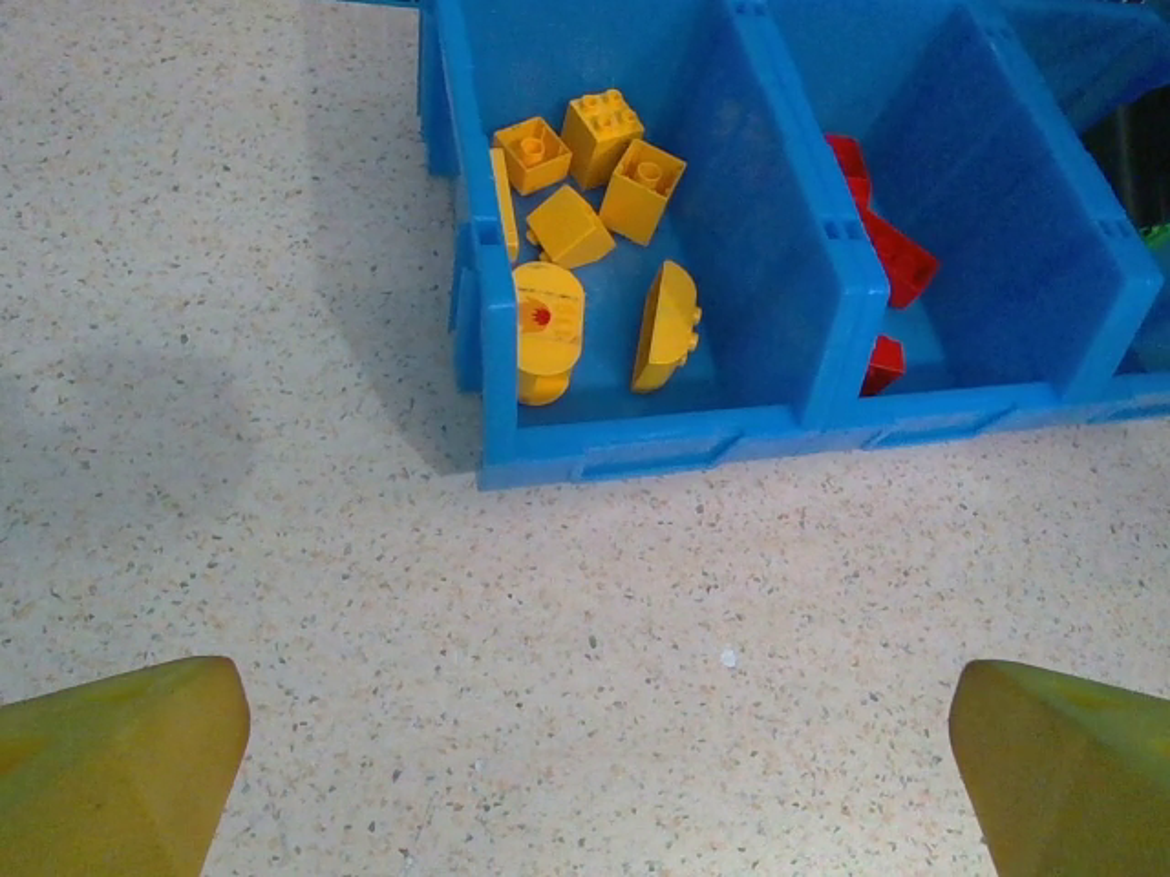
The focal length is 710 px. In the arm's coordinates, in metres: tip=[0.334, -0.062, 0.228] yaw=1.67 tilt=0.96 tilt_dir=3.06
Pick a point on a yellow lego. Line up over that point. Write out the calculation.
Yellow lego: pixel (598, 128)
Where the gripper would land: (461, 761)
Error right in the image: about 0.043 m
Error up in the image: about 0.311 m
Image right, in the arm's axes = (cos(yaw), sin(yaw)) = (cos(1.67), sin(1.67)) = (-0.099, 0.995)
Image up, in the arm's axes = (-sin(yaw), cos(yaw)) = (-0.995, -0.099)
Move = error right * image right + error up * image up = 0.043 * (-0.099, 0.995) + 0.311 * (-0.995, -0.099) = (-0.314, 0.012) m
Goal = tip + move = (0.334, -0.062) + (-0.314, 0.012) = (0.020, -0.050) m
Distance to move = sqrt((-0.314)^2 + 0.012^2) = 0.314 m
Lined up before the move (within 0.02 m)? 0.314 >= 0.02, so no
